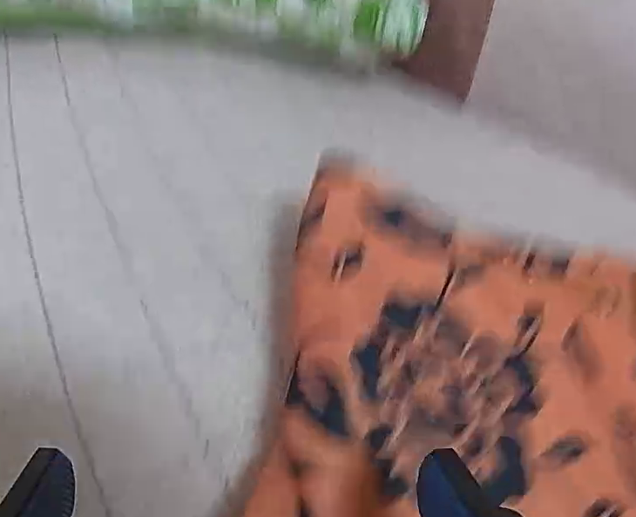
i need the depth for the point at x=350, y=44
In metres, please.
0.372 metres.

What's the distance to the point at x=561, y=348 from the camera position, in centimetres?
22.1 centimetres.

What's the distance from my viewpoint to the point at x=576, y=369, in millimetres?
214 millimetres.

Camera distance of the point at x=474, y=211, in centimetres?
32.3 centimetres.

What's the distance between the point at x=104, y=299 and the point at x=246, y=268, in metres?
0.060 metres.

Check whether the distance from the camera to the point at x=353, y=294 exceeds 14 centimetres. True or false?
True.

